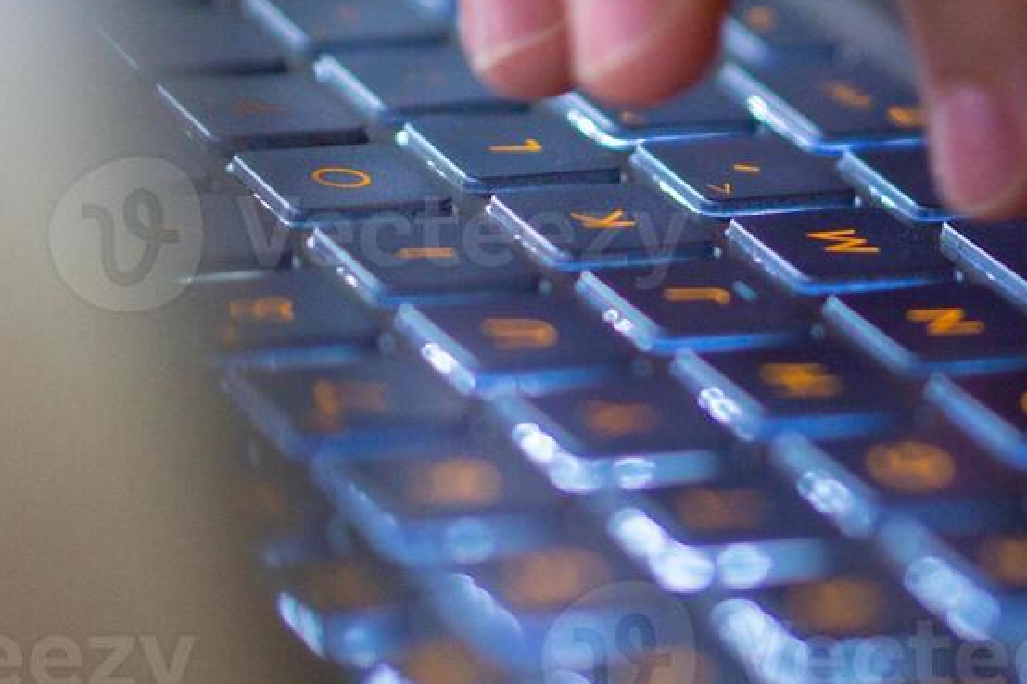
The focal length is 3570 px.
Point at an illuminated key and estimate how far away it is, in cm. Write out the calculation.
Location: (443, 505)
Opposite edges: (325, 486), (557, 514)
Span in pixels = sqrt((557 - 325)^2 + (514 - 486)^2) = 234 px
Actual span: about 1.5 cm
Depth = focal length * actual span / span in pixels = 3570 * 1.5 / 234 = 22.9 cm
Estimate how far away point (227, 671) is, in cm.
20.5
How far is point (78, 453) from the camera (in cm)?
22.4
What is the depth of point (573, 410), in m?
0.24
